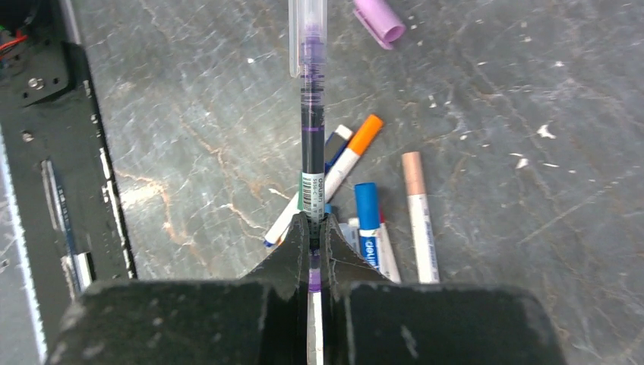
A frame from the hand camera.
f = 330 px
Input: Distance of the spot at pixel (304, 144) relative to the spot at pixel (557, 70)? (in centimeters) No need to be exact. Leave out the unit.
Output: 20
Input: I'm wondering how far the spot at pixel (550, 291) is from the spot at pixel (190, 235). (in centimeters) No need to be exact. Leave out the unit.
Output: 28
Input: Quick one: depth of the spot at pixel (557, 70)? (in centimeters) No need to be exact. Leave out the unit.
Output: 22
